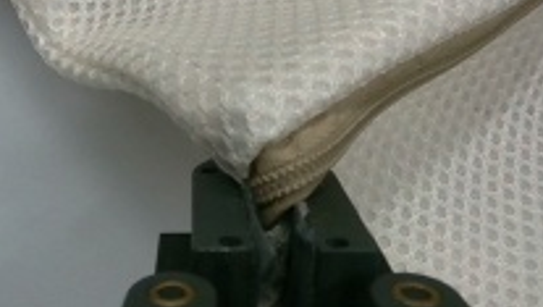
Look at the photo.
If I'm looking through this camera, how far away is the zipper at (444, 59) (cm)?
Approximately 11.4 centimetres
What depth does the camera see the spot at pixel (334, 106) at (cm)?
Approximately 9.3 centimetres
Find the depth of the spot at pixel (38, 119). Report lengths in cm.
Approximately 16.3 centimetres
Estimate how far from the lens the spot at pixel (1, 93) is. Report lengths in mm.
Approximately 164 millimetres
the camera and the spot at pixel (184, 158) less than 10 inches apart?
Yes
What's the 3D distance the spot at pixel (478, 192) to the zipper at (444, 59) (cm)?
Approximately 3.0 centimetres
